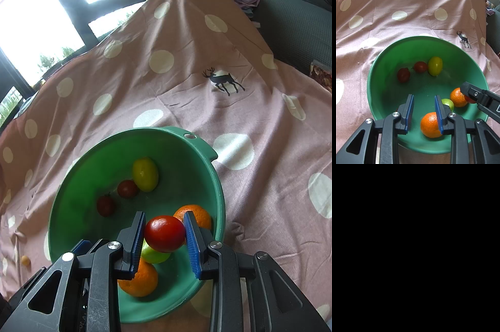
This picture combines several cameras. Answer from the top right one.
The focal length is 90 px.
Looking at the picture, what's the actual width of the yellow fruit at (x=435, y=65)?
Options: 3.6 cm | 2.3 cm | 1.5 cm

3.6 cm

What's the actual width across the red tomato at (x=420, y=66)?

3.3 cm

From the camera's point of view, which is nearer: the yellow fruit at (x=435, y=65) or the orange at (x=430, y=124)?
Options: the orange | the yellow fruit

the orange

What's the camera's distance to the red tomato at (x=420, y=66)?
Options: 4.3 cm | 9.4 cm | 20.5 cm

20.5 cm

